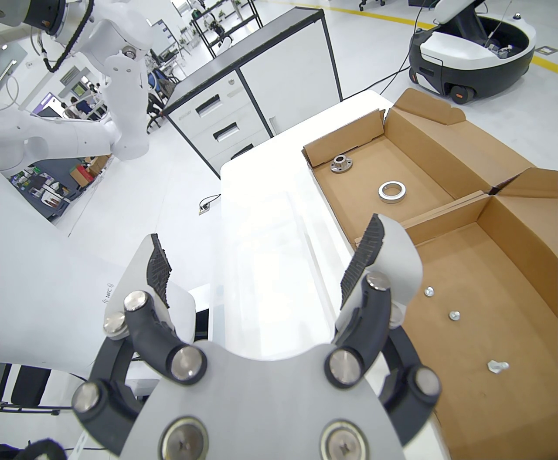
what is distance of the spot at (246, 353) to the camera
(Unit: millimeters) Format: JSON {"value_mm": 382}
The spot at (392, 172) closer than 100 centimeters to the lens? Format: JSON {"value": true}
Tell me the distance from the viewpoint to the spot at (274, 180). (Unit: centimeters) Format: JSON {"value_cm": 63.4}
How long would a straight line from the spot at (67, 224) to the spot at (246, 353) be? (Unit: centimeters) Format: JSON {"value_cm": 454.2}
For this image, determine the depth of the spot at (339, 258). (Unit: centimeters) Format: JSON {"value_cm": 40.6}
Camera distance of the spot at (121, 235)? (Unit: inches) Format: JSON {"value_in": 93.5}
